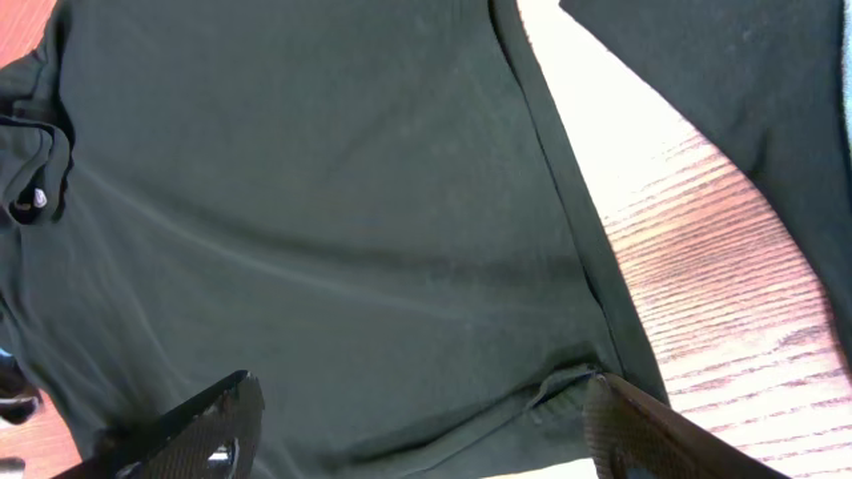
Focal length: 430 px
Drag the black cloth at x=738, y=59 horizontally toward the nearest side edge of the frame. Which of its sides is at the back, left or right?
left
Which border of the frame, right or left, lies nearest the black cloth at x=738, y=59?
right
